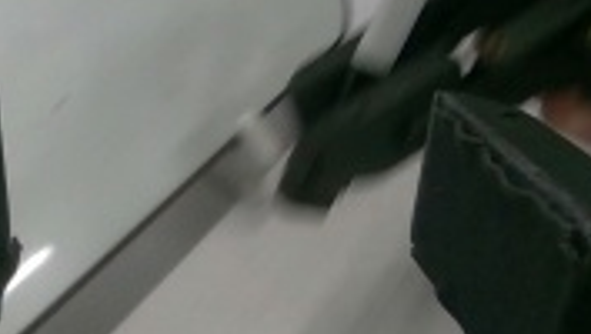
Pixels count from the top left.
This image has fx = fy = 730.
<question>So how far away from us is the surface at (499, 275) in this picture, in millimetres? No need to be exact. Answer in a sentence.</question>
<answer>The distance between the lens and the surface at (499, 275) is 97 mm.</answer>
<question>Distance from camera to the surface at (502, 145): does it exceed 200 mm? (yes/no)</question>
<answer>no</answer>
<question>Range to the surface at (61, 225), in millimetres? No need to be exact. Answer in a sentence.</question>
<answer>The surface at (61, 225) has a depth from the camera of 218 mm.</answer>
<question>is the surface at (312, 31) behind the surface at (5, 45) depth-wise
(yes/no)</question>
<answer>yes</answer>
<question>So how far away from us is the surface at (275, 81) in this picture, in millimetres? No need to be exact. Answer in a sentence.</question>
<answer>Relative to the camera, the surface at (275, 81) sits at a depth of 310 mm.</answer>
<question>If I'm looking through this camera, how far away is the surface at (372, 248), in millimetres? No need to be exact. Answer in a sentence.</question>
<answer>The depth at the surface at (372, 248) is 305 mm.</answer>
